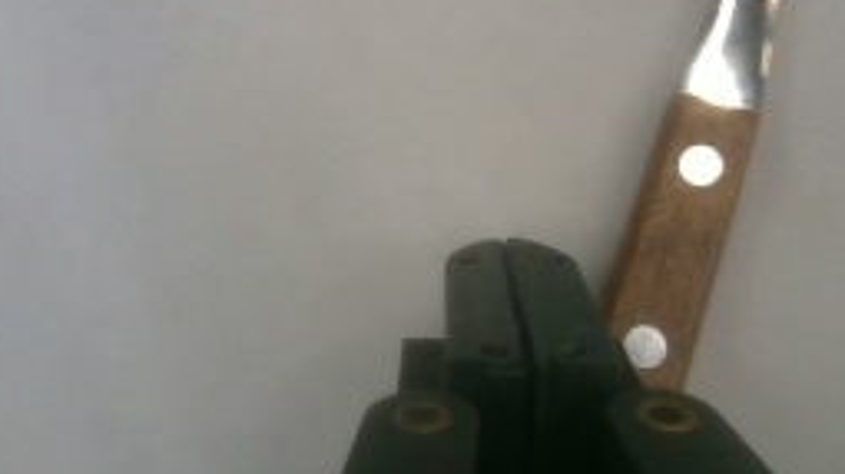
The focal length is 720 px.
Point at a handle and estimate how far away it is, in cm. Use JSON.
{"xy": [677, 227], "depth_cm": 11.1}
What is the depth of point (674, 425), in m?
0.068
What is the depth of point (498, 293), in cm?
8.7
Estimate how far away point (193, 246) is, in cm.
12.3
